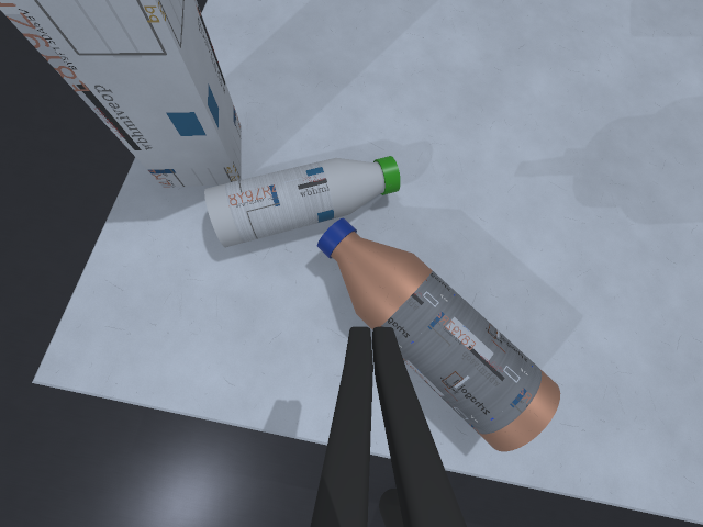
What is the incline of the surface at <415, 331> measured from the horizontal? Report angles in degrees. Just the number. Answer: 32
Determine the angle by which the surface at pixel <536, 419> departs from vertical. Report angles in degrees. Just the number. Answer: 80
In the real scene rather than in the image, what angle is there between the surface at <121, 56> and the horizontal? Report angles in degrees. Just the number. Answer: 90
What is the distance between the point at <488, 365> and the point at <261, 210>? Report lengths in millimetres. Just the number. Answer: 185
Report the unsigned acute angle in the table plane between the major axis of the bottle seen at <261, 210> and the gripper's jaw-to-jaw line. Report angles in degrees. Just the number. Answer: 18
